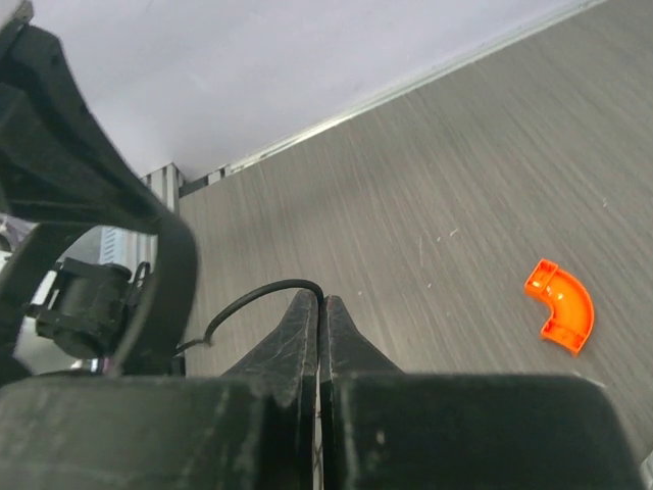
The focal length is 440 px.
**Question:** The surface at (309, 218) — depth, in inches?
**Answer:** 22in

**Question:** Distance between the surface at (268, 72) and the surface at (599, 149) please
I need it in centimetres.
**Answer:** 44cm

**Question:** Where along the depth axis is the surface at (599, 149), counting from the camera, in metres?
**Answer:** 0.46m

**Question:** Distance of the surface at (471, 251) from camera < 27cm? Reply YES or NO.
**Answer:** NO

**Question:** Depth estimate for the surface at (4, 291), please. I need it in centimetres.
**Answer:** 28cm

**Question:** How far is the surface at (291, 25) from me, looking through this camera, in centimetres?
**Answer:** 59cm

